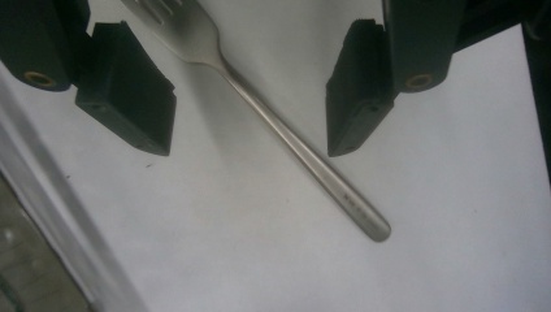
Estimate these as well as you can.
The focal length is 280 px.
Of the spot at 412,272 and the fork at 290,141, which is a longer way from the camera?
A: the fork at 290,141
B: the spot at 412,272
B
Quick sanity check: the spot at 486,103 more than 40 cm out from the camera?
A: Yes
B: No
B
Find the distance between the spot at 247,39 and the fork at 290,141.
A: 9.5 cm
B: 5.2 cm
B
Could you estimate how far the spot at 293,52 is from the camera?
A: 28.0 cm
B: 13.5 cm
B
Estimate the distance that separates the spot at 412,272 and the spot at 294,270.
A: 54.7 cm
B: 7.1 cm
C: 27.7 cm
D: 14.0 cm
B
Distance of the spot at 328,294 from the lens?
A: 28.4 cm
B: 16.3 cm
B
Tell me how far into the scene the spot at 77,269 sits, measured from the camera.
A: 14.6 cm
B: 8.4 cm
A
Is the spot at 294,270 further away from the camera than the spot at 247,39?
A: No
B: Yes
B
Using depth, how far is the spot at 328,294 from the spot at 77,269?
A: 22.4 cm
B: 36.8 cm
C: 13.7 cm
C
